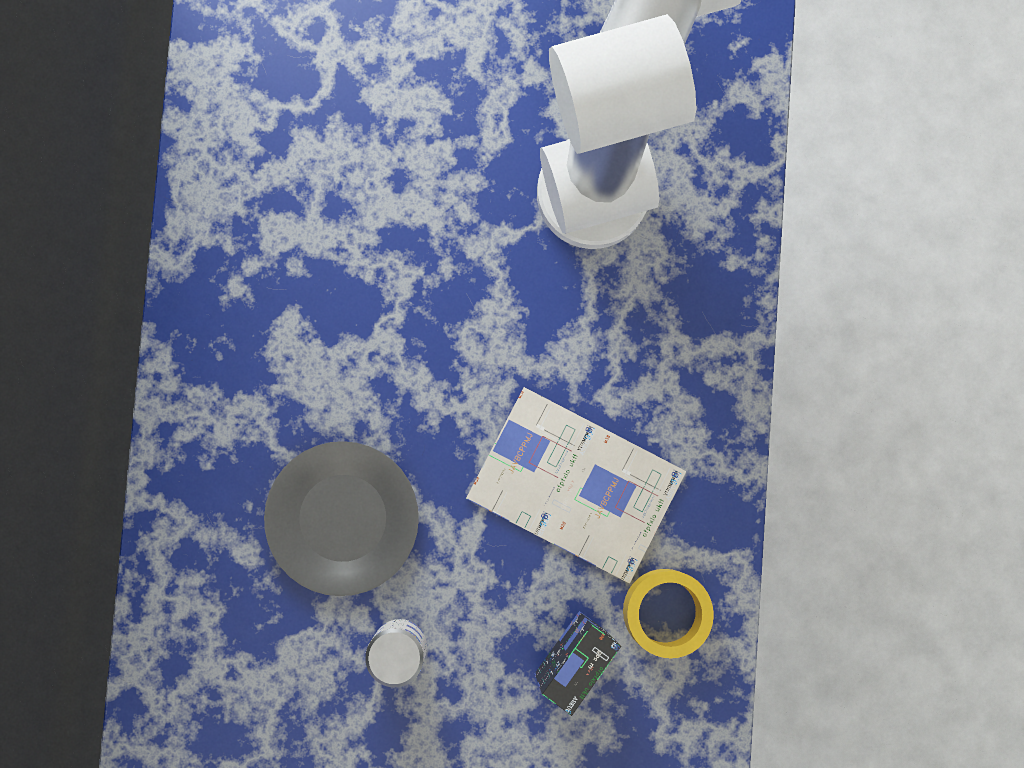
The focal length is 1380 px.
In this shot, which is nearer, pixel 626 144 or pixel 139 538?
pixel 626 144

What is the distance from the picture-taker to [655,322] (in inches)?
67.70

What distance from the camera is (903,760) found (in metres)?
2.325

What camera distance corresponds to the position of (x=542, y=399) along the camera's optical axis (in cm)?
169.8

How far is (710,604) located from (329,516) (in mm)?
473

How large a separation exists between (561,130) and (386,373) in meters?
0.377

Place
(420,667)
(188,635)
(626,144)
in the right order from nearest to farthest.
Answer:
(626,144) < (420,667) < (188,635)

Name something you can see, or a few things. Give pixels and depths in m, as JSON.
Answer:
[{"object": "can", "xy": [396, 653], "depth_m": 1.558}]

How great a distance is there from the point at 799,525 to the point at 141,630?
3.808 feet

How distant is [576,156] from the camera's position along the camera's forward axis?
149.0 cm

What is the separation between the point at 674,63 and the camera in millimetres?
1286

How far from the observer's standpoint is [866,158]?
2.405 metres

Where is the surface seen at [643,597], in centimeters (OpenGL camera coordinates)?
(15.7, -25.5, -164.4)

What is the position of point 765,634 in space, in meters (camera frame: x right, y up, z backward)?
(0.429, -0.424, -2.334)

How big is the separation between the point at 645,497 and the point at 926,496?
0.865m

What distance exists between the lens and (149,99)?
6.082ft

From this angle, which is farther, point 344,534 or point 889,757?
point 889,757

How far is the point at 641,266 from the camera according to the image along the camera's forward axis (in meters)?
1.725
